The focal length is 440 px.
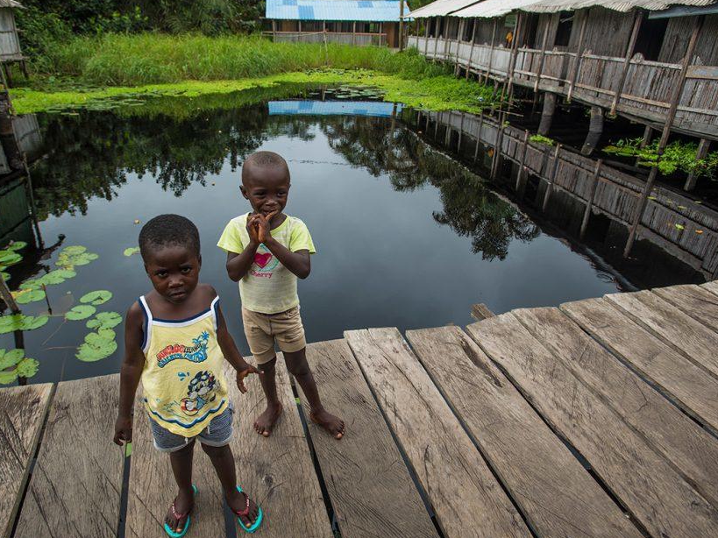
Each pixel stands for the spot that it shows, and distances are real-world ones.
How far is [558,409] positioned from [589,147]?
932 cm

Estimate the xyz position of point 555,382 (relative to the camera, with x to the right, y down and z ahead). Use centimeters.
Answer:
(112, 65, 262)

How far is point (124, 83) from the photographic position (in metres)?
16.4

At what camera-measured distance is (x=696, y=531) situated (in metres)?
1.82

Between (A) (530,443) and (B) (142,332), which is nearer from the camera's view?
(B) (142,332)

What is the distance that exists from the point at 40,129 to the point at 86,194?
5.40m

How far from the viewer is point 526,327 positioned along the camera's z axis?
3.14 m

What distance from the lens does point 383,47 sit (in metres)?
26.5

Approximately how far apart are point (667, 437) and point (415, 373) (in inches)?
49.1

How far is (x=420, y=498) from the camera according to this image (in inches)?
74.5

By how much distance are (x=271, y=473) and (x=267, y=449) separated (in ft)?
0.47

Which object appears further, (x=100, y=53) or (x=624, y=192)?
(x=100, y=53)

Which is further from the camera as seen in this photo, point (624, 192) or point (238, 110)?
point (238, 110)

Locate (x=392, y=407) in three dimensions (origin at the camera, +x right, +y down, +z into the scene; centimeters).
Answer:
(17, 74, 237)

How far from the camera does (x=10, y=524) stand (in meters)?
1.62

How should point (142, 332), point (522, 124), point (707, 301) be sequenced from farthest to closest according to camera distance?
point (522, 124), point (707, 301), point (142, 332)

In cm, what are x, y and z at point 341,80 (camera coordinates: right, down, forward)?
(-82, -834, 1968)

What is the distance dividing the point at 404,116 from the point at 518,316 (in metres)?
11.4

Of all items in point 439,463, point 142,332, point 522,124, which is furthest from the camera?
point 522,124

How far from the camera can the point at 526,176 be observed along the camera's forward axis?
346 inches

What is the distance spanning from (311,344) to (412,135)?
32.0 ft

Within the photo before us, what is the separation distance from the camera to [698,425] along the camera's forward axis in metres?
2.36

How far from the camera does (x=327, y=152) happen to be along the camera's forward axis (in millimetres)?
9952
